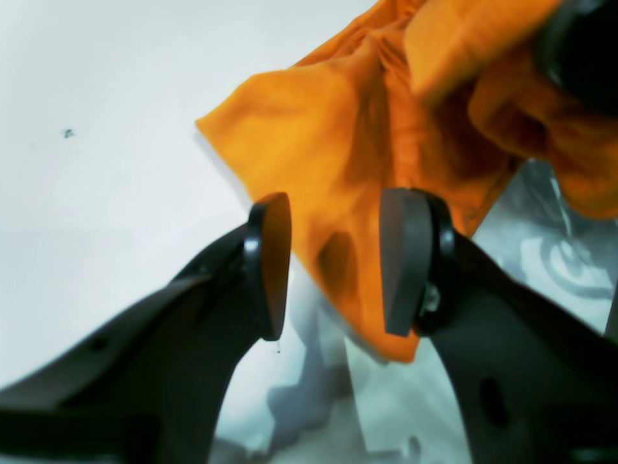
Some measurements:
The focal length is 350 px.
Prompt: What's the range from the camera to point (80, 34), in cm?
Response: 15 centimeters or so.

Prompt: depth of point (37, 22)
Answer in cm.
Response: It's 14 centimeters away.

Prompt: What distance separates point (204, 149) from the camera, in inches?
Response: 6 inches, roughly.

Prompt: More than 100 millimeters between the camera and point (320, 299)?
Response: yes

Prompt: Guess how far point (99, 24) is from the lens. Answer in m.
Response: Point (99, 24) sits about 0.15 meters away.

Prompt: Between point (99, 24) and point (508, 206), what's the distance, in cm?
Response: Looks like 24 centimeters.

